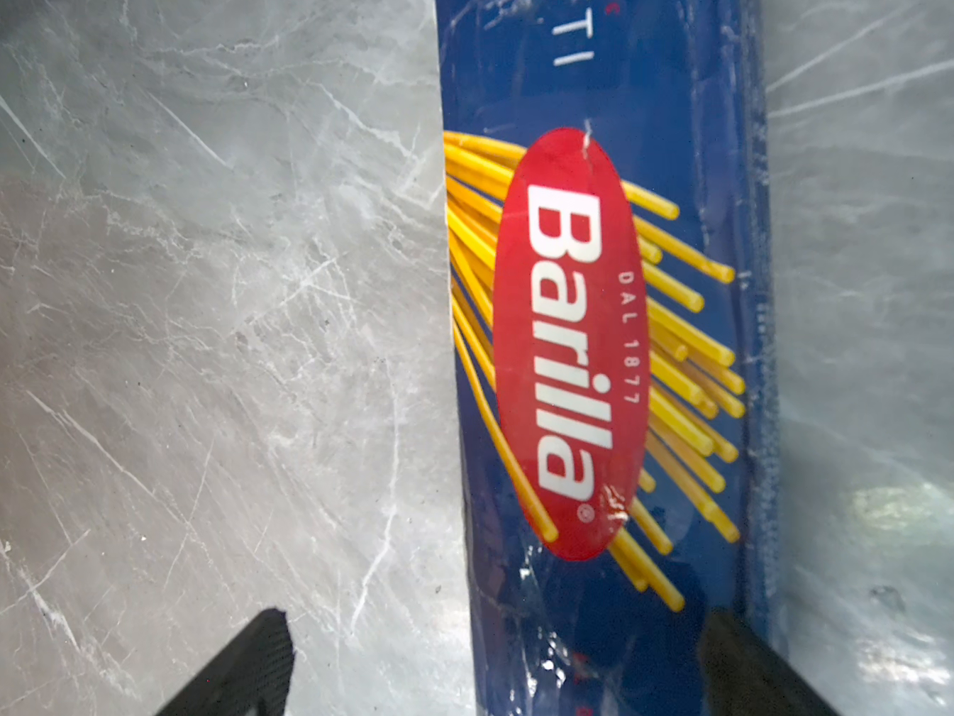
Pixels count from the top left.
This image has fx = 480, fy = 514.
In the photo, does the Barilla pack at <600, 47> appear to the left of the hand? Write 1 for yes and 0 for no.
0
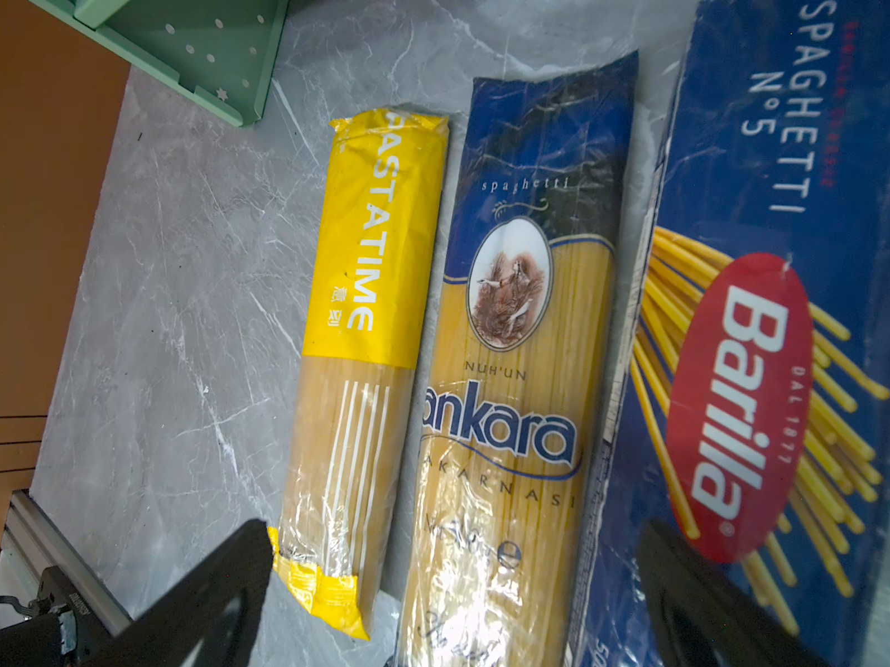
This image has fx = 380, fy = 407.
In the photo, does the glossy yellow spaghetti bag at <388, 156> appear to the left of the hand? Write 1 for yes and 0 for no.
1
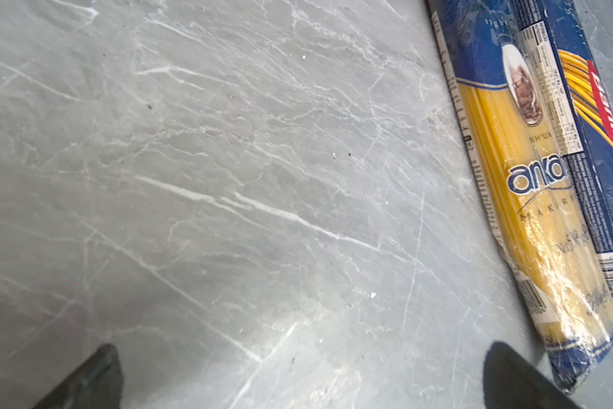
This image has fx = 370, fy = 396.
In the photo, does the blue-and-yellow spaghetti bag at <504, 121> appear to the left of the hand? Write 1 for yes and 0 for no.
0
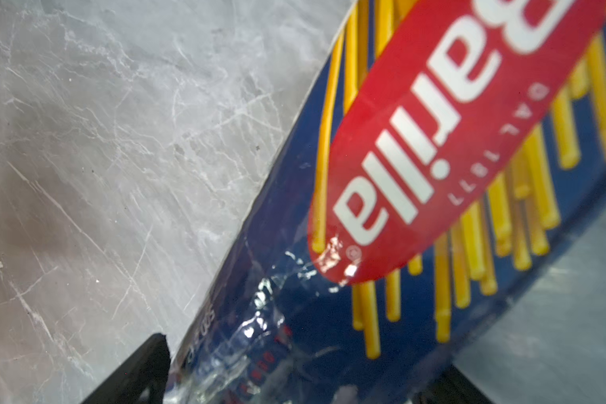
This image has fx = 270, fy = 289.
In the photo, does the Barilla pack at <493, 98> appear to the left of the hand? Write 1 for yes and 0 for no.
0
